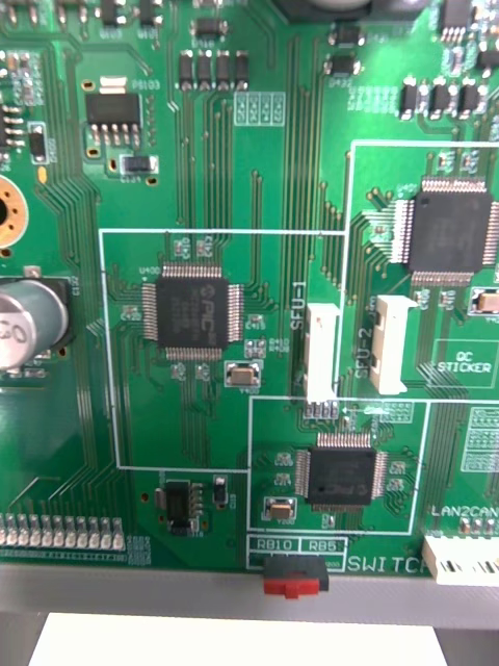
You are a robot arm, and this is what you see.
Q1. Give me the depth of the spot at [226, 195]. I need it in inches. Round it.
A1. about 2 inches

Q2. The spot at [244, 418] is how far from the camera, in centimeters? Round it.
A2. about 6 centimeters

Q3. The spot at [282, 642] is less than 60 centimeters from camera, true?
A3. yep

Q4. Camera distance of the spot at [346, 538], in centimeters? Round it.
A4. about 7 centimeters

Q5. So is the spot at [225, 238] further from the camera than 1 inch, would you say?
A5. yep

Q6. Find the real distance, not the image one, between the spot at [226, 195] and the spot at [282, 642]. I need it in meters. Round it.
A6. about 0.30 meters

